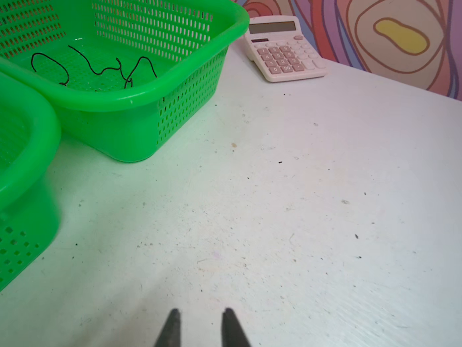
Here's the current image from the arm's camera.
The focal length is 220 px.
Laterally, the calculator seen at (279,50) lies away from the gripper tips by fourteen centimetres to the right.
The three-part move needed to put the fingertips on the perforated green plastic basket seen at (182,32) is two centimetres to the left, fourteen centimetres up and thirty-five centimetres forward.
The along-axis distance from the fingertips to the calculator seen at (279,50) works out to thirty-nine centimetres.
